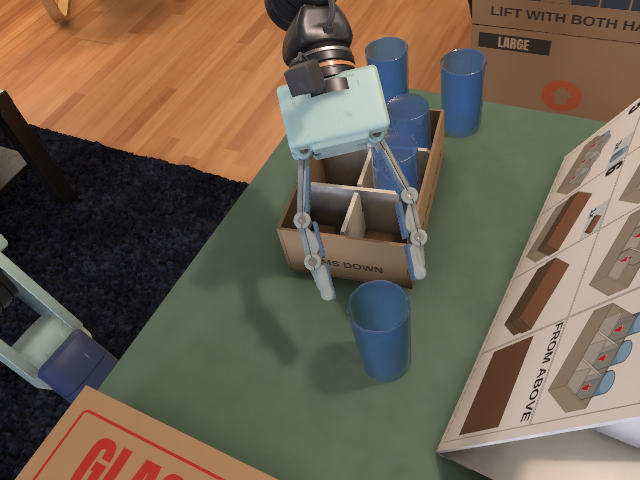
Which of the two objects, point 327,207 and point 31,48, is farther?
point 31,48

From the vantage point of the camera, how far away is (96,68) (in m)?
2.560

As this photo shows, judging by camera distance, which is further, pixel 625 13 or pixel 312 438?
pixel 625 13

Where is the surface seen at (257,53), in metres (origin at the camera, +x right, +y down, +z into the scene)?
(-0.258, -0.770, 2.439)

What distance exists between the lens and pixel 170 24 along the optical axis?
2701 mm

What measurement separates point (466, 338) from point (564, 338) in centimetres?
16.3

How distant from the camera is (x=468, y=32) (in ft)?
7.553

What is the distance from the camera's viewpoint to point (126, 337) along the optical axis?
163.2cm

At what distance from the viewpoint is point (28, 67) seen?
8.712 ft

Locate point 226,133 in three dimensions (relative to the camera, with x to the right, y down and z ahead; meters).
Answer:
(-0.339, -0.386, 2.141)

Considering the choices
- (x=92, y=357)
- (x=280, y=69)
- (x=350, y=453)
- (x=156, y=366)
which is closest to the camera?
(x=350, y=453)

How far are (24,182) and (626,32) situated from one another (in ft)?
6.431

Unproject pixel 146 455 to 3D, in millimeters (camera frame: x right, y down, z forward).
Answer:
(-156, 194, 532)

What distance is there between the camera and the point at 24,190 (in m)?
2.107

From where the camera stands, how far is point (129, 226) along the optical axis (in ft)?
6.234

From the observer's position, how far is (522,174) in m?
0.754

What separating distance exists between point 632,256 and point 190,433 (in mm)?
441

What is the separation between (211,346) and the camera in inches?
26.14

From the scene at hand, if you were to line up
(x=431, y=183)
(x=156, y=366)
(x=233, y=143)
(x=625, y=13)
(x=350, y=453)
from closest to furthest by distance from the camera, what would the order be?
(x=350, y=453) < (x=156, y=366) < (x=431, y=183) < (x=625, y=13) < (x=233, y=143)

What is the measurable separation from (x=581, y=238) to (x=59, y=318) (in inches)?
27.18

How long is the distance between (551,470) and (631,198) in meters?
0.249

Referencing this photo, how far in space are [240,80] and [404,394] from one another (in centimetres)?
195.4

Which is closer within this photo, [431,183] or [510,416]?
[510,416]
